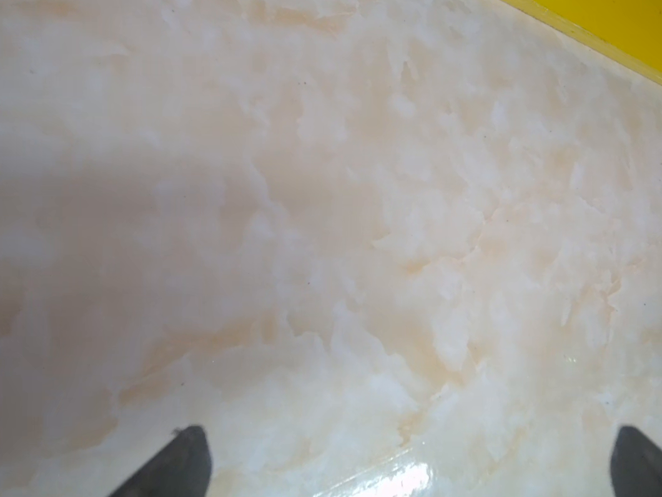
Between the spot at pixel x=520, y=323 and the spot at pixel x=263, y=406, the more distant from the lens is the spot at pixel x=520, y=323.
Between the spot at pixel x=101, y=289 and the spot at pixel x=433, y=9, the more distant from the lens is the spot at pixel x=433, y=9.
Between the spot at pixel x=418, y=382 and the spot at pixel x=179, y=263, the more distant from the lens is the spot at pixel x=418, y=382.
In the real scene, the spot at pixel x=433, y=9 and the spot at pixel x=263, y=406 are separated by 23 centimeters, point to point.
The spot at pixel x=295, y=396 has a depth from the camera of 19 centimeters.
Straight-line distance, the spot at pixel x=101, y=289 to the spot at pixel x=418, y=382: 14 centimeters.
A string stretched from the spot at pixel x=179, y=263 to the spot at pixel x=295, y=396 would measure 7 centimeters.
